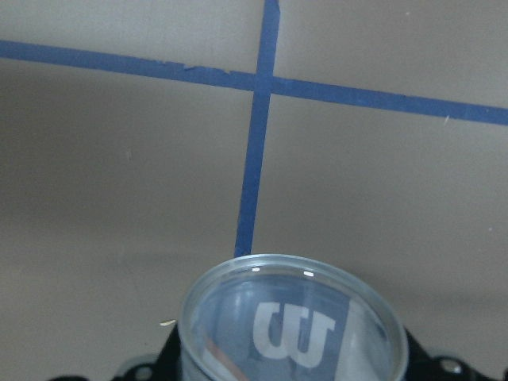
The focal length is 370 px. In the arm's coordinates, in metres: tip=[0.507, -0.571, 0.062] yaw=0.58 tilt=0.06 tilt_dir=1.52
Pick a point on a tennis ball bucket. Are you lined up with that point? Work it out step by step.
Tennis ball bucket: pixel (265, 317)
Spot straight below the gripper: (279, 308)
Error right in the picture ≈ -0.007 m
Error up in the picture ≈ -0.003 m
Picture right, in the arm's axes = (cos(yaw), sin(yaw)) = (cos(0.58), sin(0.58)) = (0.836, 0.548)
Picture up, in the arm's axes = (-sin(yaw), cos(yaw)) = (-0.548, 0.836)
Move = error right * picture right + error up * picture up = -0.007 * (0.836, 0.548) + (-0.003) * (-0.548, 0.836) = (-0.004, -0.006) m
Target = tip + move = (0.507, -0.571) + (-0.004, -0.006) = (0.503, -0.577) m
Distance to move = sqrt((-0.004)^2 + (-0.006)^2) = 0.007 m
Lined up (within 0.02 m)? 0.007 < 0.02, so yes
